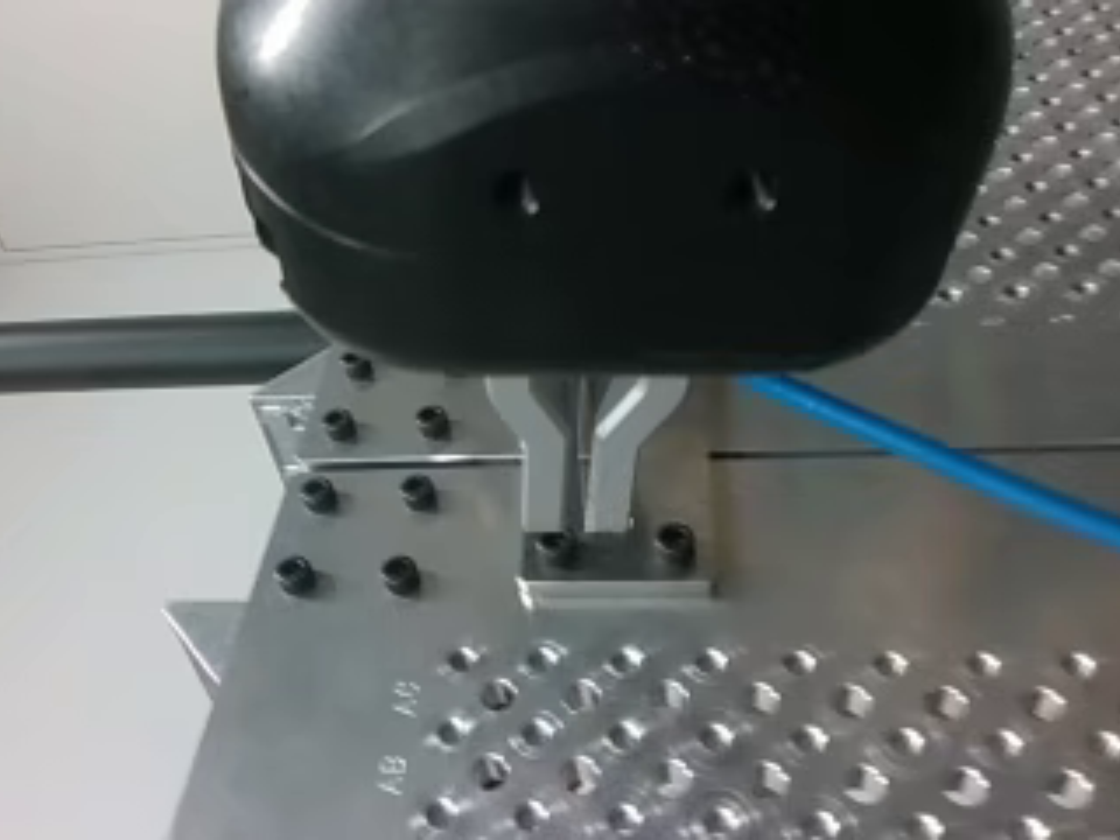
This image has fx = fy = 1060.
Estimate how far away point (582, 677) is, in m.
0.255
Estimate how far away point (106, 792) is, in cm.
106.6
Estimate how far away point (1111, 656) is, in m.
0.239
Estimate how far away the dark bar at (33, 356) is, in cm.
44.3
